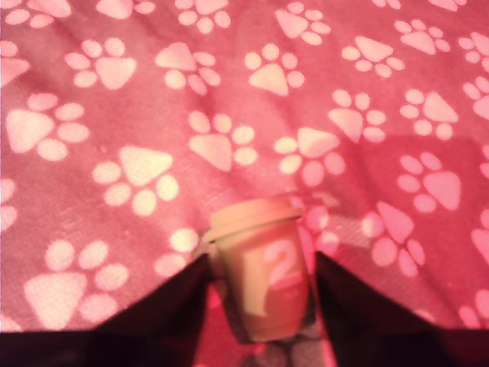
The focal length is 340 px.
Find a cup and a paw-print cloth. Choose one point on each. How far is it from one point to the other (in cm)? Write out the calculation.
Cup: at (254, 233), depth ≈ 11.0 cm
Paw-print cloth: at (153, 115), depth ≈ 15.7 cm
Offset in the image plane ≈ 6.5 cm
Depth offset = 15.7 - 11.0 = 4.7 cm
Total distance = √(offset in the image plane² + depth offset²) = √(6.5² + 4.7²) = 8.0 cm
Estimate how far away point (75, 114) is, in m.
0.15
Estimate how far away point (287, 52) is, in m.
0.19
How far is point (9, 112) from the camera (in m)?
0.15
